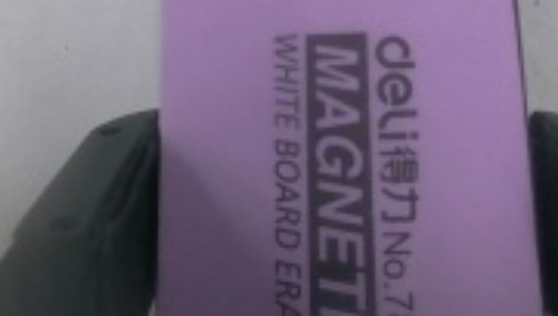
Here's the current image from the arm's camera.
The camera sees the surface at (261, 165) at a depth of 0.081 meters.
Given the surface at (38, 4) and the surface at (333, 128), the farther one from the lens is the surface at (38, 4).
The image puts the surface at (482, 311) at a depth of 0.075 meters.
